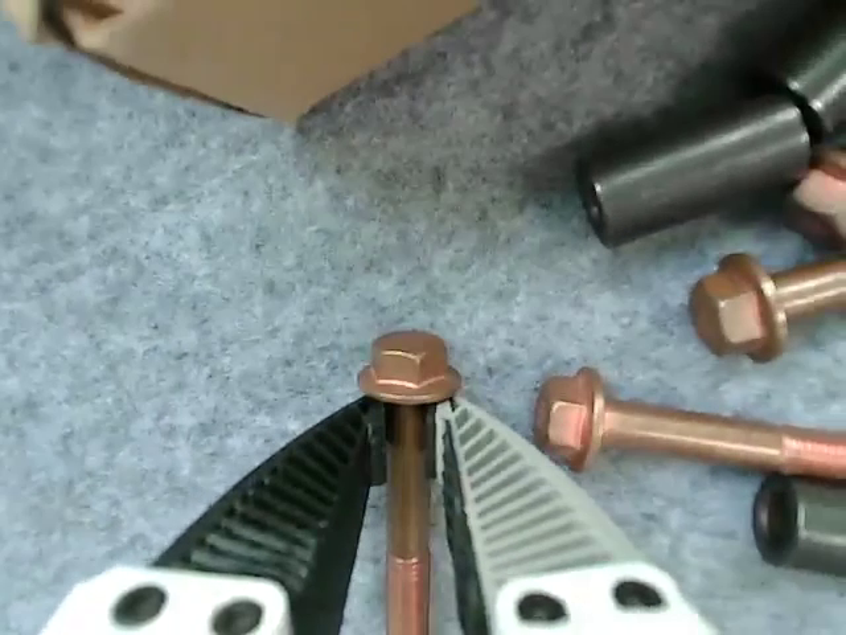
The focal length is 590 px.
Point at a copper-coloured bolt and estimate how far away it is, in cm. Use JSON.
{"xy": [744, 307], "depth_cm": 9.8}
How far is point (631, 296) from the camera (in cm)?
11.4
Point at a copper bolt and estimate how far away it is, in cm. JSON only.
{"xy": [576, 420], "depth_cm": 10.5}
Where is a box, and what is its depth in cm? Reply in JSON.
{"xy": [269, 58], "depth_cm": 7.6}
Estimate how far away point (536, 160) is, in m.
0.110
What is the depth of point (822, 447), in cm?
10.7
